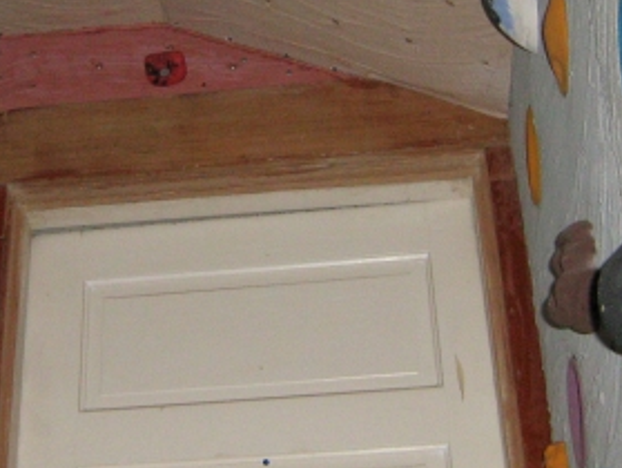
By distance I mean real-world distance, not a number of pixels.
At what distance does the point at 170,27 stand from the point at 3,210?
484 mm

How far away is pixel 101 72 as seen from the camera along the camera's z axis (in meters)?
2.30

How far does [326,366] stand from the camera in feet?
6.63

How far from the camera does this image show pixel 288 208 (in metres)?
2.17

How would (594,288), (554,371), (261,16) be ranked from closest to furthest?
(594,288)
(554,371)
(261,16)

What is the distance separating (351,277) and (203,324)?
0.84 feet

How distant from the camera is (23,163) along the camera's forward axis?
7.21ft

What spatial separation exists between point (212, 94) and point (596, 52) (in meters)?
0.97

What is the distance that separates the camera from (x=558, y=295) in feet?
4.95

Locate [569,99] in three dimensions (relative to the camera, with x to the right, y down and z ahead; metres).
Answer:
(0.32, -0.17, 1.61)

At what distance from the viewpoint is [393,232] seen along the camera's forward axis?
2.14 metres

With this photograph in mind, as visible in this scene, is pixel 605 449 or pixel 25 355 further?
pixel 25 355

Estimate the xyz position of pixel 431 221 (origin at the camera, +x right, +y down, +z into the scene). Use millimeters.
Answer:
(201, -21, 2150)

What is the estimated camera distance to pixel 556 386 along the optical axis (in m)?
1.86

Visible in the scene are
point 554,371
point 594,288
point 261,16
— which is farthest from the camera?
point 261,16

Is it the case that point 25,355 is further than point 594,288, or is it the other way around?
point 25,355

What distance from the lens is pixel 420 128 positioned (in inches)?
86.1

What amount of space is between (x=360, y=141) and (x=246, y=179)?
0.21m

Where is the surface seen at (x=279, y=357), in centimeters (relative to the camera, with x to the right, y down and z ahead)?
(-5, 20, 203)

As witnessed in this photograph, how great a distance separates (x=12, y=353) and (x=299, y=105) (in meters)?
0.66

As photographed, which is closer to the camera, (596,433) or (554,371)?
(596,433)

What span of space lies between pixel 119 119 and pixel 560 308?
1.00m

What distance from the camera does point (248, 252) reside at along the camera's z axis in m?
2.14
